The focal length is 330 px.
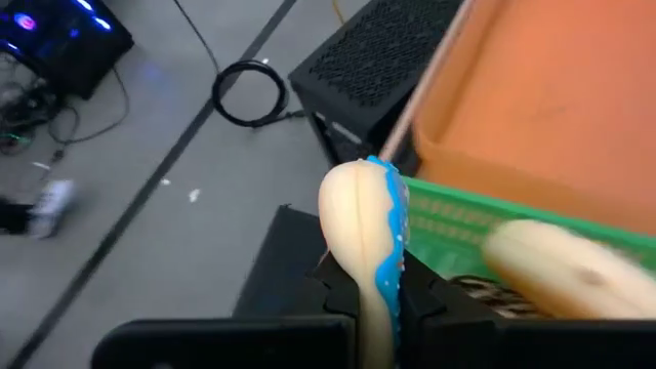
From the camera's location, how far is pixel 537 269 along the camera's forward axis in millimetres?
132

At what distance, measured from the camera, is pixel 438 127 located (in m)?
0.243

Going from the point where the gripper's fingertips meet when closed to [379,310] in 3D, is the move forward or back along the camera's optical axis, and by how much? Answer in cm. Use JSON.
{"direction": "back", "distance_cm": 3.7}

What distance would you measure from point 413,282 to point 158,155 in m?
1.601

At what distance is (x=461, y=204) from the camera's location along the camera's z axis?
17.8 centimetres

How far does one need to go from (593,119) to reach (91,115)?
2.040m

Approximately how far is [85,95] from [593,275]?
2204mm

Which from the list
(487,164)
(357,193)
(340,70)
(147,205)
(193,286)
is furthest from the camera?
(147,205)

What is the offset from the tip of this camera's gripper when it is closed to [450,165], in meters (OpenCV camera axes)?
(0.060, -0.032, 0.085)

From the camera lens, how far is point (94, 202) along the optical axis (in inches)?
56.31

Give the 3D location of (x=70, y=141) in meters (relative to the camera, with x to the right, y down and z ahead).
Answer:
(-1.293, -0.230, 1.630)

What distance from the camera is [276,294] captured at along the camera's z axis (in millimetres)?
574

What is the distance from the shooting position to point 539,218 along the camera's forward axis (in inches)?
6.18

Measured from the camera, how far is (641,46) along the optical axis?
25.4cm

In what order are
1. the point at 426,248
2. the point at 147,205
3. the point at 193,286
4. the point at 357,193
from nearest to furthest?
the point at 357,193 < the point at 426,248 < the point at 193,286 < the point at 147,205

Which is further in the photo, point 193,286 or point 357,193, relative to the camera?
point 193,286

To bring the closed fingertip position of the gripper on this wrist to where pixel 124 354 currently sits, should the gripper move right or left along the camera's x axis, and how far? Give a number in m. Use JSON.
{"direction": "left", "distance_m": 0.033}

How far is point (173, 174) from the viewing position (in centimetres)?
139.6

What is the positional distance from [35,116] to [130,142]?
670 millimetres

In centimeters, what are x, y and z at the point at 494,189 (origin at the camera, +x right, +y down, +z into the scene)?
(9.4, 0.0, 18.9)

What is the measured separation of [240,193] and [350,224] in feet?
4.106

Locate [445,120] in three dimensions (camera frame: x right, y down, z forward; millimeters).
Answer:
(87, -52, 253)

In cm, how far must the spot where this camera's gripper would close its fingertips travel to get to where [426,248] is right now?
12.3

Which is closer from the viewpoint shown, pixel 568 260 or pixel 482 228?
pixel 568 260

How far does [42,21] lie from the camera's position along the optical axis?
1572mm

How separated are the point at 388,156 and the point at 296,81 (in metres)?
0.505

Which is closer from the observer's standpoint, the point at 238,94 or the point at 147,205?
the point at 147,205
